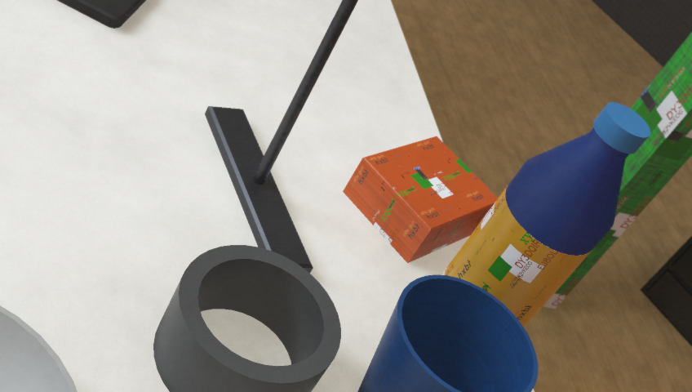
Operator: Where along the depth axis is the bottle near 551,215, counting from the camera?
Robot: 21.3 inches.
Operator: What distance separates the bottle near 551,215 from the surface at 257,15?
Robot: 16.0 inches.
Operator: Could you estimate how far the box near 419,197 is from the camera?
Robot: 26.8 inches.
